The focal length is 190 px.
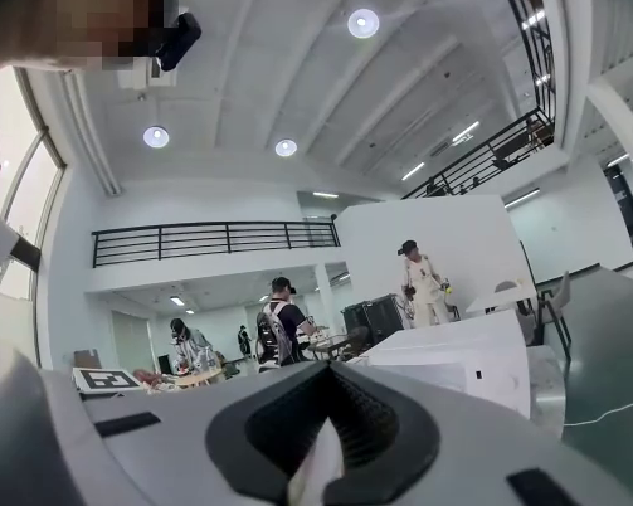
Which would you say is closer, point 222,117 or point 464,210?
point 464,210

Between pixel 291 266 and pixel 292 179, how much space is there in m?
2.65

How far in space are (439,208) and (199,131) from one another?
218.43 inches

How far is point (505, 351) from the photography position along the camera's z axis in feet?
0.79

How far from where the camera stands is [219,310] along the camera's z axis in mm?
5916

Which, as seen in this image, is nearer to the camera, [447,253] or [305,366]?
[305,366]

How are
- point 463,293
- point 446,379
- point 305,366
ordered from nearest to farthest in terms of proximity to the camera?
point 305,366 < point 446,379 < point 463,293

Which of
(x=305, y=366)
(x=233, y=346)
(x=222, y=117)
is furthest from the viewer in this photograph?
(x=233, y=346)

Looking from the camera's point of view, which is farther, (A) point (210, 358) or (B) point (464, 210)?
(B) point (464, 210)

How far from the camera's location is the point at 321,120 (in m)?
4.63

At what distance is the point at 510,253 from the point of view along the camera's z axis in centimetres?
200.0

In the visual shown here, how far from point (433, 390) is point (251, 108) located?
5.49 metres

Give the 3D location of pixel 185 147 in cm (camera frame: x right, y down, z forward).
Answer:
(-337.0, -273.8, 417.3)

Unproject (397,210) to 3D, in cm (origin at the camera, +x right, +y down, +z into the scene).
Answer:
(171.2, -93.2, 386.1)

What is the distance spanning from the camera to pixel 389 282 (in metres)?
3.89

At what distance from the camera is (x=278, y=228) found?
4.96m

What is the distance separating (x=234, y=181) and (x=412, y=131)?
5.33 metres

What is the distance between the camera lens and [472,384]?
0.29 m

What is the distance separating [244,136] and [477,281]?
6.10 metres

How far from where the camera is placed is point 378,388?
0.07 meters

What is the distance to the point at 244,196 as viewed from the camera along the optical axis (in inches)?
189.40

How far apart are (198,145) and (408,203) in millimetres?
5265

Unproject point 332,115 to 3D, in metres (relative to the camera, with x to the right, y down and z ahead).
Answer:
(0.380, -3.763, 4.649)
